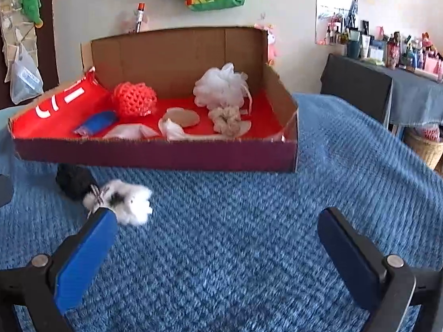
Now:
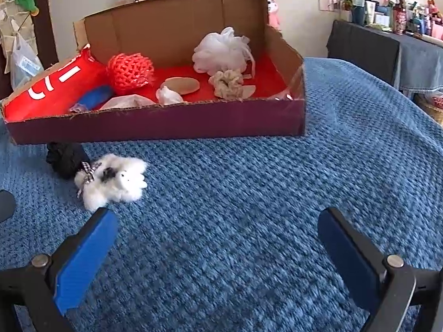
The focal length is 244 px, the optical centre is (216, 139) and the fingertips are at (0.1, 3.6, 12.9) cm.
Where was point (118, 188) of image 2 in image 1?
[126, 213]
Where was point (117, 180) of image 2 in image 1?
[126, 205]
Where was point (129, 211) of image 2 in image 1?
[136, 233]
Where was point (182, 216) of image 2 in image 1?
[184, 240]
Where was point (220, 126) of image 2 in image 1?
[219, 161]
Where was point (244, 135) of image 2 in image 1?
[240, 170]
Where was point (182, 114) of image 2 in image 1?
[185, 148]
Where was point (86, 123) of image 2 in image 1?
[94, 149]
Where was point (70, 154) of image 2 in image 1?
[80, 177]
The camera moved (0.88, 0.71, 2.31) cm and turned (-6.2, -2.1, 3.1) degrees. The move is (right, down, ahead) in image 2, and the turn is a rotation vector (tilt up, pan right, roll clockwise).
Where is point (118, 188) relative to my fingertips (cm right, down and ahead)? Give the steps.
In image 1: (126, 213)
Lens distortion: noticeable, but triangulation still works here
Without the rotation = (126, 213) rotated by (6.2, 2.1, -3.1) degrees = (142, 189)
Parallax in x = 142 - 118 = 24 px
Pixels from centre = 142 - 216 = -74 px
Depth = (focal length × move right - pixels from centre × move ahead) / parallax = (244 × 0.88 - (-74) × 2.31) / 24 = (214.72 - (-170.94)) / 24 = 385.66 / 24 = 16.1 cm
Right of the camera ≈ -7.0 cm
Down from the camera ≈ 3.5 cm
Offset = (right, down, depth) - fingertips = (-7.0, 3.5, 16.1) - (0.1, 3.6, 12.9) = (-7.1, -0.1, 3.2) cm
Would the fingertips close on that exact spot? no
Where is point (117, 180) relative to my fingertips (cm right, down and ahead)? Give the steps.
In image 1: (126, 205)
Lens distortion: small
Without the rotation = (126, 205) rotated by (6.2, 2.1, -3.1) degrees = (141, 181)
Parallax in x = 141 - 117 = 24 px
Pixels from centre = 141 - 216 = -75 px
Depth = (focal length × move right - pixels from centre × move ahead) / parallax = (244 × 0.88 - (-75) × 2.31) / 24 = (214.72 - (-173.25)) / 24 = 387.97 / 24 = 16.2 cm
Right of the camera ≈ -7.0 cm
Down from the camera ≈ 2.9 cm
Offset = (right, down, depth) - fingertips = (-7.0, 2.9, 16.2) - (0.1, 3.6, 12.9) = (-7.1, -0.7, 3.3) cm
Would the fingertips close on that exact spot? no
